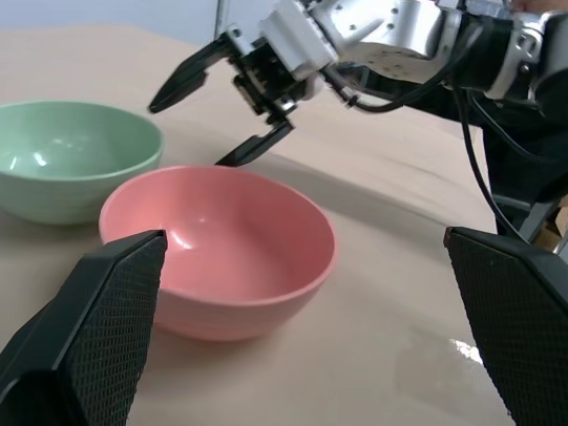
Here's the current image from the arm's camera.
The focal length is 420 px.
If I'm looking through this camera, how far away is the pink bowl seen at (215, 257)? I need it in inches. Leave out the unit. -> 11.3
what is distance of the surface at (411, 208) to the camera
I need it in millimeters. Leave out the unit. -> 431
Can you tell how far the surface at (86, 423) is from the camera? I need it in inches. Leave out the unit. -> 2.4
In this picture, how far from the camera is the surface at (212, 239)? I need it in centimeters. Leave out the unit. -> 29.8
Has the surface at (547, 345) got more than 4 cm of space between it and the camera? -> Yes.
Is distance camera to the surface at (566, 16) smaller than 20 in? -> Yes.
